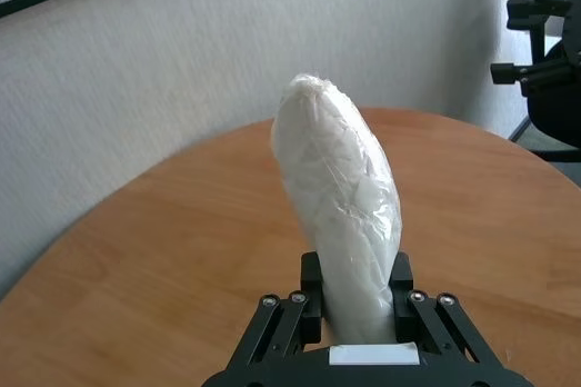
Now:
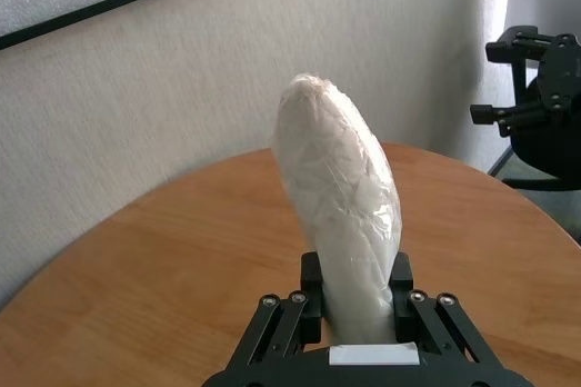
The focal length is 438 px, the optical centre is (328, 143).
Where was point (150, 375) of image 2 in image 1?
[167, 337]
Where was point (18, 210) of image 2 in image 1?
[33, 179]
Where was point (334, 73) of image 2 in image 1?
[347, 43]
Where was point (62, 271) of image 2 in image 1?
[79, 239]
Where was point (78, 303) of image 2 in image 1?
[95, 269]
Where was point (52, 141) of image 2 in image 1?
[64, 110]
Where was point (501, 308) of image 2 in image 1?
[521, 272]
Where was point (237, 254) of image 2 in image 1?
[251, 220]
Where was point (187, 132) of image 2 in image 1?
[198, 101]
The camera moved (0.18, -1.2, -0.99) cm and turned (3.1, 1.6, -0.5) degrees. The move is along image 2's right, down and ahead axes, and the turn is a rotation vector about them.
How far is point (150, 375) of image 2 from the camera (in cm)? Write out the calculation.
Same point in image 1: (167, 337)
Lens distortion: small
With the camera's turn undone = (167, 337) rotated by (-3.1, -1.6, 0.5) degrees = (147, 367)
Shift in y = 367 - 375 = -8 px, too small to triangulate
Depth ≈ 36.7 cm
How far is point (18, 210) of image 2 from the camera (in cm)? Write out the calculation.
Same point in image 1: (33, 179)
Lens distortion: small
With the camera's turn undone = (33, 179) rotated by (-3.1, -1.6, 0.5) degrees = (13, 201)
Shift in y = 201 - 210 = -9 px, too small to triangulate
Depth ≈ 48.7 cm
